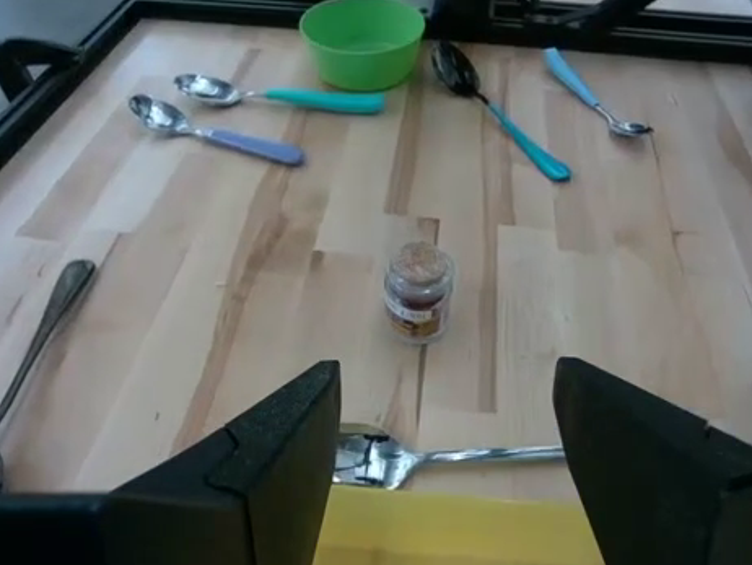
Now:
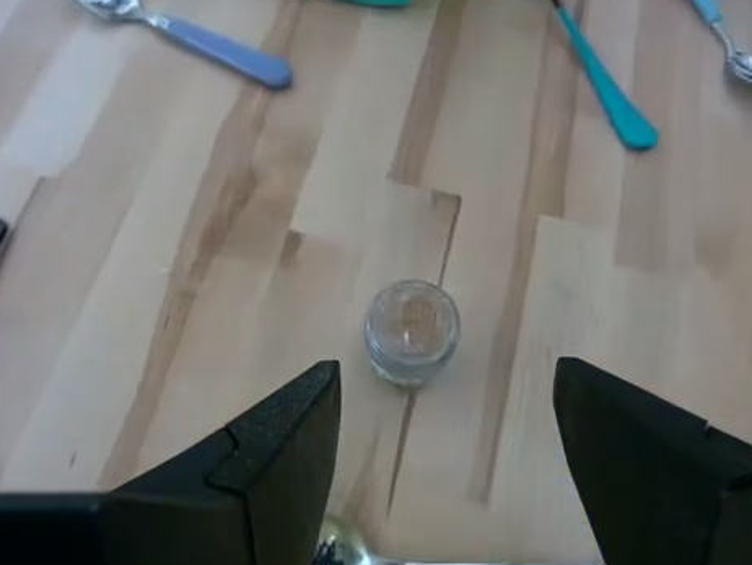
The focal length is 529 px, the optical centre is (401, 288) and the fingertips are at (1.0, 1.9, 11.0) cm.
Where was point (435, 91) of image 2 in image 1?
[409, 159]
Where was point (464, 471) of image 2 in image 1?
[472, 391]
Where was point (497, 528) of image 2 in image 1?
[503, 427]
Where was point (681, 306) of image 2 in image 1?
[612, 272]
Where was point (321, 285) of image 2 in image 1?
[343, 283]
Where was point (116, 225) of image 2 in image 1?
[180, 258]
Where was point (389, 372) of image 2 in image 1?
[404, 333]
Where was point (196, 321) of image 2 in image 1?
[248, 315]
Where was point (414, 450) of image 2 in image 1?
[431, 381]
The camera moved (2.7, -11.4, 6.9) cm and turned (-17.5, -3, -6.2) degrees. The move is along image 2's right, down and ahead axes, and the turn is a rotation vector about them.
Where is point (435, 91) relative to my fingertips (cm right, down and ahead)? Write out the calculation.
Match in image 1: (409, 159)
Lens distortion: small
Without the rotation = (409, 159) rotated by (17.5, 3, 6.2) degrees = (465, -29)
Disparity in y = -29 − 91 = -120 px
Pixels from centre = -29 − 288 = -317 px
Depth = (focal length × move down − pixels from centre × move ahead) / disparity = (529 × (-11.4) − (-317) × 6.9) / (-120) = (-6030.6 − (-2187.3)) / (-120) = -3843.3 / (-120) = 32.0 cm
Right of the camera = (x − centre x) × depth / focal length = (435 − 401) × 32.0 / 529 = 2.1 cm
Down from the camera = (y − centre y) × depth / focal length = (91 − 288) × 32.0 / 529 = -11.9 cm
From the fingertips = (right, down, depth) − fingertips = (2.1, -11.9, 32.0) − (1.0, 1.9, 11.0) = (1.1, -13.8, 21.0) cm
Would closing now pinch that exact spot? no
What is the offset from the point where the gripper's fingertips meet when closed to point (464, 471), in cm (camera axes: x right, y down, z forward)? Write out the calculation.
Match in image 1: (472, 391)
Lens distortion: small
Without the rotation = (472, 391) rotated by (17.5, 3, 6.2) degrees = (497, 237)
Disparity in y = 237 − 471 = -234 px
Pixels from centre = 237 − 288 = -51 px
Depth = (focal length × move down − pixels from centre × move ahead) / disparity = (529 × (-11.4) − (-51) × 6.9) / (-234) = (-6030.6 − (-351.9)) / (-234) = -5678.7 / (-234) = 24.3 cm
Right of the camera = (x − centre x) × depth / focal length = (464 − 401) × 24.3 / 529 = 2.9 cm
Down from the camera = (y − centre y) × depth / focal length = (471 − 288) × 24.3 / 529 = 8.4 cm
From the fingertips = (right, down, depth) − fingertips = (2.9, 8.4, 24.3) − (1.0, 1.9, 11.0) = (1.9, 6.5, 13.3) cm
Would closing now pinch that exact spot? no
